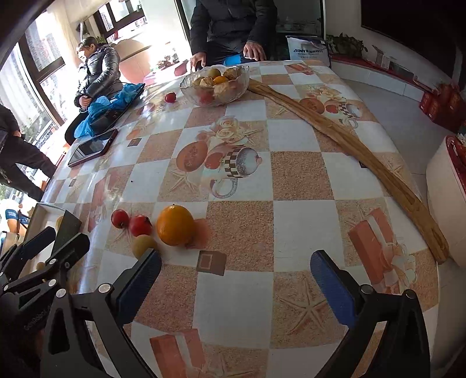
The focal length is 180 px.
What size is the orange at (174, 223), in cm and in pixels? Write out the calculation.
Actual size ~ 3.5 cm
Opposite edges: (173, 204), (177, 245)
Apparent size = sqrt((177 - 173)**2 + (245 - 204)**2) = 41 px
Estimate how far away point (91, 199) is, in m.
0.215
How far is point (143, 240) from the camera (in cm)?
14.2
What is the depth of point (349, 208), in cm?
14.8
